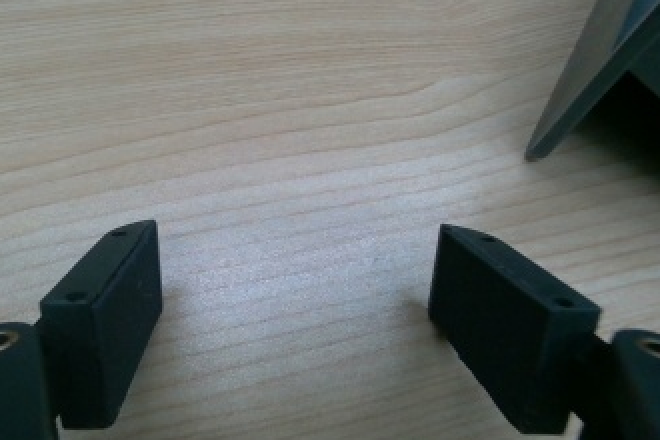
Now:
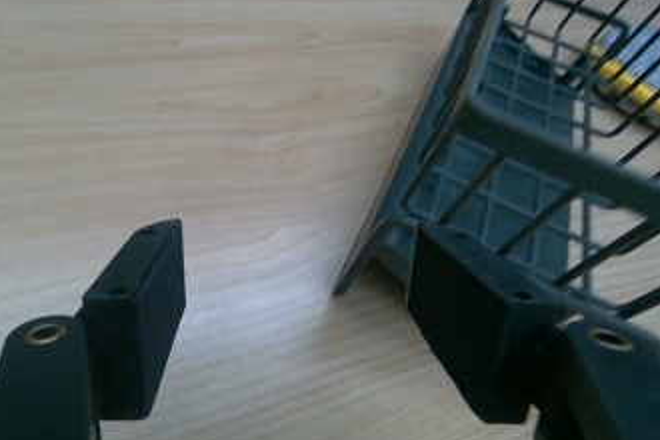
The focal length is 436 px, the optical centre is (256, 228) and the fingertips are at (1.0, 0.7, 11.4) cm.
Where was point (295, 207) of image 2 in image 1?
[460, 54]
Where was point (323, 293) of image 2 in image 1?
[511, 156]
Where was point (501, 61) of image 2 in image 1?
out of view
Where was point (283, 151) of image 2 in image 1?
out of view
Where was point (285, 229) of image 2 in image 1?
[448, 79]
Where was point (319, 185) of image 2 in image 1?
[491, 28]
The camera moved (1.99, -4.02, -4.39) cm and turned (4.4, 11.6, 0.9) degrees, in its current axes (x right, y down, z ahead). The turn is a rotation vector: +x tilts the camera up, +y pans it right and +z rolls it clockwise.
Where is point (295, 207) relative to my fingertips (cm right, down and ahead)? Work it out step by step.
Match in image 1: (460, 54)
Lens distortion: small
Without the rotation = (460, 54) rotated by (-4.4, -11.6, -0.9) degrees = (355, 100)
Disparity in y = 100 - 207 = -107 px
Pixels from centre = 100 - 228 = -128 px
Depth = (focal length * move down - pixels from centre * move ahead) / disparity = (436 * (-4.02) - (-128) * (-4.39)) / (-107) = (-1752.72 - 561.92) / (-107) = -2314.64 / (-107) = 21.6 cm
Right of the camera = (x - centre x) * depth / focal length = (295 - 256) * 21.6 / 436 = 1.9 cm
Down from the camera = (y - centre y) * depth / focal length = (207 - 228) * 21.6 / 436 = -1.0 cm
Offset = (right, down, depth) - fingertips = (1.9, -1.0, 21.6) - (1.0, 0.7, 11.4) = (0.9, -1.7, 10.2) cm
Between the fingers? no
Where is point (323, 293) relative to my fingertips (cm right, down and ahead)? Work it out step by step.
Match in image 1: (511, 156)
Lens distortion: small
Without the rotation = (511, 156) rotated by (-4.4, -11.6, -0.9) degrees = (401, 192)
Disparity in y = 192 - 293 = -101 px
Pixels from centre = 192 - 228 = -36 px
Depth = (focal length * move down - pixels from centre * move ahead) / disparity = (436 * (-4.02) - (-36) * (-4.39)) / (-101) = (-1752.72 - 158.04) / (-101) = -1910.76 / (-101) = 18.9 cm
Right of the camera = (x - centre x) * depth / focal length = (323 - 256) * 18.9 / 436 = 2.9 cm
Down from the camera = (y - centre y) * depth / focal length = (293 - 228) * 18.9 / 436 = 2.8 cm
Offset = (right, down, depth) - fingertips = (2.9, 2.8, 18.9) - (1.0, 0.7, 11.4) = (1.9, 2.1, 7.5) cm
Between the fingers? no
